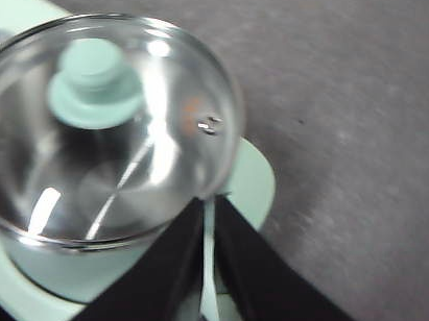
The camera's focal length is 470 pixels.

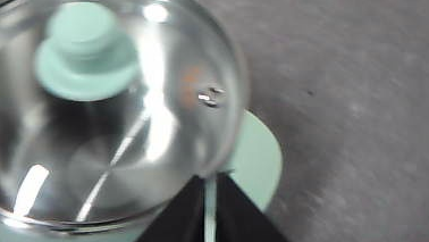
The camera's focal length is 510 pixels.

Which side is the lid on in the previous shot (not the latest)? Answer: left
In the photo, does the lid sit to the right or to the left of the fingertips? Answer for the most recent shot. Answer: left
